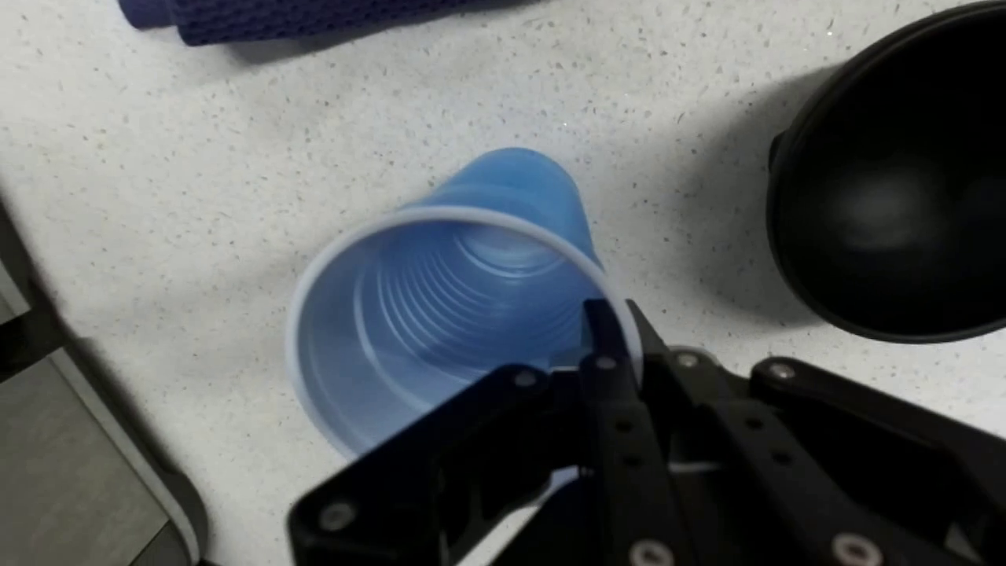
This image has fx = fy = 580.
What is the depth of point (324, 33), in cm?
25.8
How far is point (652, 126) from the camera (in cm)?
26.1
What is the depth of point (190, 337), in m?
0.35
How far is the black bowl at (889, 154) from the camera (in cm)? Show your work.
Real size ≈ 10.7 cm
Edges: (886, 38), (886, 339)
Apparent size = 339 - 38 = 301 px
Distance = focal length · real size / apparent size = 580 · 10.7 / 301 = 20.6 cm
